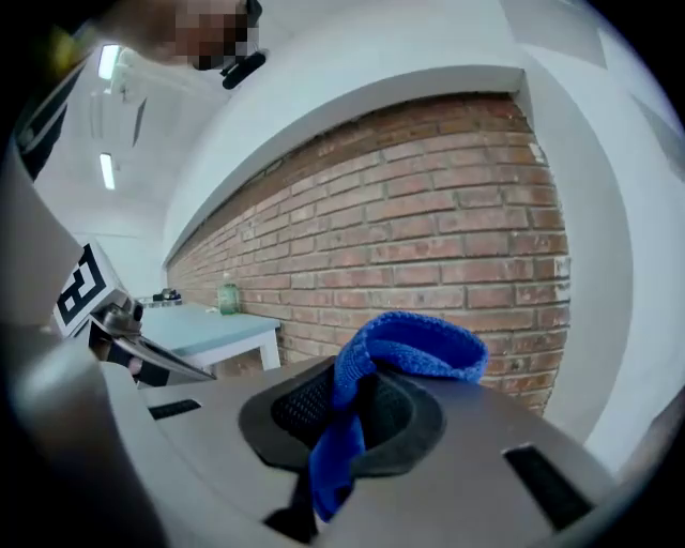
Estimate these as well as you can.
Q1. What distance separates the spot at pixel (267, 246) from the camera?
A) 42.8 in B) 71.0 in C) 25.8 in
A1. C

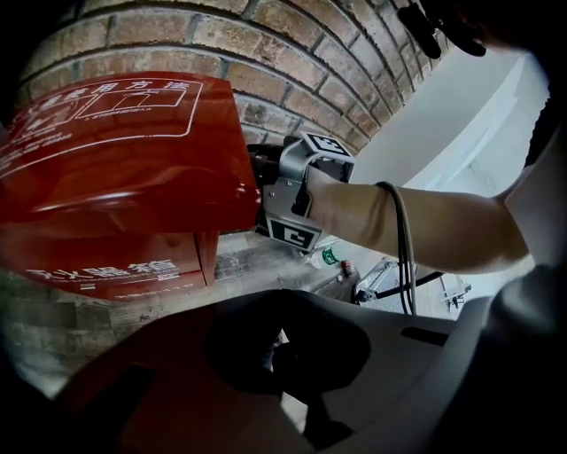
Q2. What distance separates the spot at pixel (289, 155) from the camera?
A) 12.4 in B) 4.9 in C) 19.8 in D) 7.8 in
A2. B

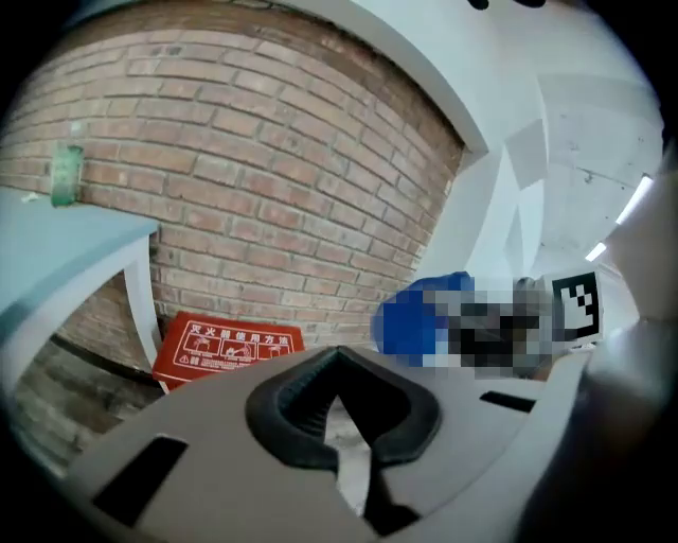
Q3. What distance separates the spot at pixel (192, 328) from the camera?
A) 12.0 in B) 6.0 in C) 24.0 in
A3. A

